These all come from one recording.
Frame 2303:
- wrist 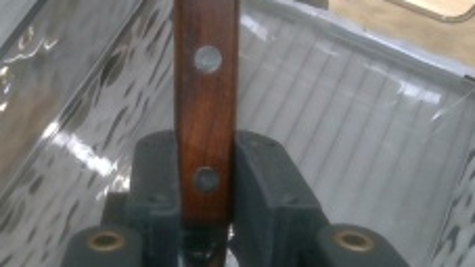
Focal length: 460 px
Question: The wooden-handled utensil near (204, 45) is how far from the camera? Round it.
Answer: 8 centimeters

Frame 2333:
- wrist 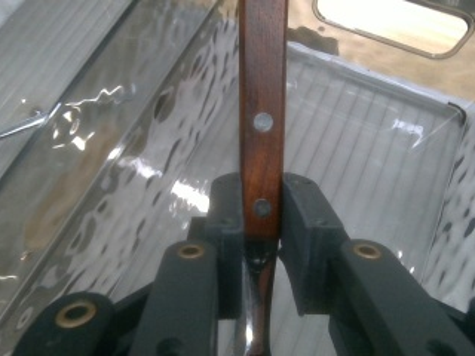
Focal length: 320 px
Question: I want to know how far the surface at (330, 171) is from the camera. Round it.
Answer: 20 centimeters

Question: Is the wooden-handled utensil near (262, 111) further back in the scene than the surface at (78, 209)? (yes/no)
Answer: no

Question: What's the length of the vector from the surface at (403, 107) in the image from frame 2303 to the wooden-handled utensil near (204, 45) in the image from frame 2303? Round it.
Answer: 19 centimeters

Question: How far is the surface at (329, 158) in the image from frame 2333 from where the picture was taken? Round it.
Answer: 20 centimeters

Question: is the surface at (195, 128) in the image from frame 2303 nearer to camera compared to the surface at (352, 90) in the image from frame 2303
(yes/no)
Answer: yes

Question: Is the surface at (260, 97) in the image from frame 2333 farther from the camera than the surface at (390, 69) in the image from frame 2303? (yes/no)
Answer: no

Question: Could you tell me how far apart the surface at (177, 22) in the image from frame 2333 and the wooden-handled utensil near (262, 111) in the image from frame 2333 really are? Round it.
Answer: 14 centimeters

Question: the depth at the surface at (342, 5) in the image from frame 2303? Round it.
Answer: 25 centimeters

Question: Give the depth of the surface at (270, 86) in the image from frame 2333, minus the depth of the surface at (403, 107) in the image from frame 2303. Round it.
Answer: -16 centimeters

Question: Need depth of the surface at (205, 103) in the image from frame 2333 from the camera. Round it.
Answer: 18 centimeters

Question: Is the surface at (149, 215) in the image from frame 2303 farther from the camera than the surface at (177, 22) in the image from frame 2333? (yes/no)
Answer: no

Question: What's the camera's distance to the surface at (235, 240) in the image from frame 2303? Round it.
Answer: 9 centimeters

